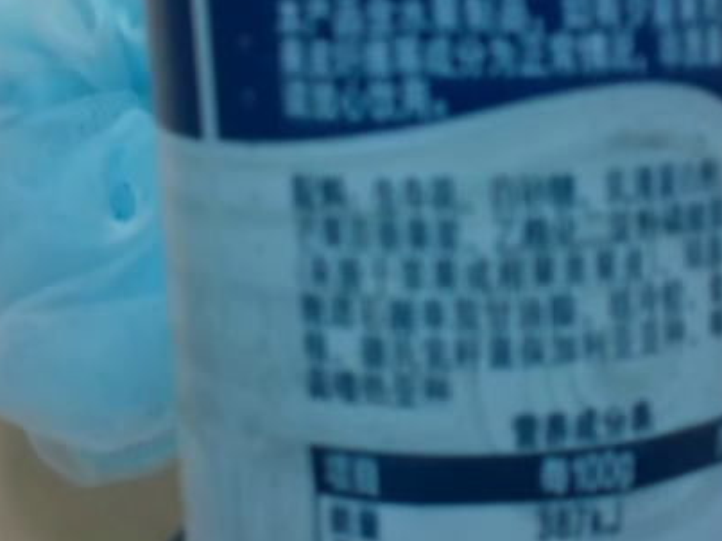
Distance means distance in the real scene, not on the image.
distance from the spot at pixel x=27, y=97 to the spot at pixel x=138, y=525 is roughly 131 millimeters
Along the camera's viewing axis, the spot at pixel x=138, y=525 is 280 millimeters out.
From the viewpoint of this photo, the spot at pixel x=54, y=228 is 187 millimeters away.
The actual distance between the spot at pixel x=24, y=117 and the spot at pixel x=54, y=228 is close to 20 millimeters.
